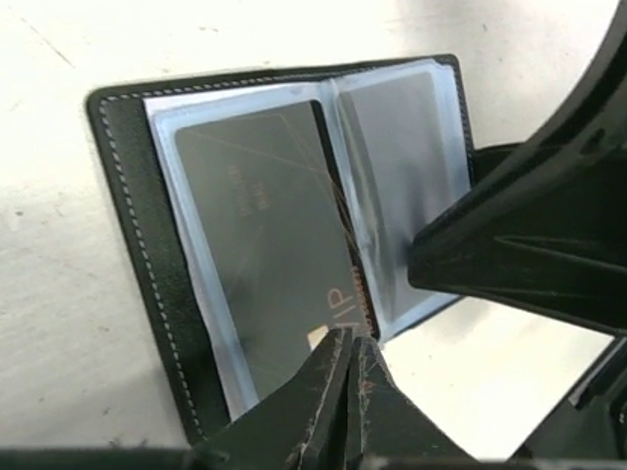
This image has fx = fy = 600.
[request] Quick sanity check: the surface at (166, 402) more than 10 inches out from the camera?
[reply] Nope.
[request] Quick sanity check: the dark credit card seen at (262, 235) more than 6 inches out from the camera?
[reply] Yep.
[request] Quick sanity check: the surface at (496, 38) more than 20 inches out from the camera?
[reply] Nope.
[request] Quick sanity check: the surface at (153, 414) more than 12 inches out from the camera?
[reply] Nope.
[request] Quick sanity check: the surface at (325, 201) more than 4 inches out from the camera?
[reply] Yep.
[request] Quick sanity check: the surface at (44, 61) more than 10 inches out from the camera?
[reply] Nope.
